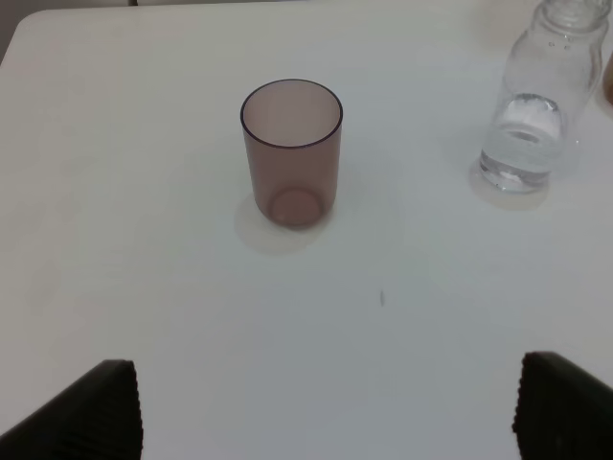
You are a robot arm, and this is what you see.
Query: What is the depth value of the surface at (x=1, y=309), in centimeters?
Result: 37.9 centimeters
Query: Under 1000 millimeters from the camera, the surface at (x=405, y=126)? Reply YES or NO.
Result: YES
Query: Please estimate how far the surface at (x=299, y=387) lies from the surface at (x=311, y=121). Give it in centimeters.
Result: 17.8 centimeters
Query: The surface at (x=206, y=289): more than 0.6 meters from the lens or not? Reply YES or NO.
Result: NO
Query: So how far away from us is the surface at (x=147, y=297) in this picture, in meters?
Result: 0.385 meters
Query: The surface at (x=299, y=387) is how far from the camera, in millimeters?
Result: 347 millimeters
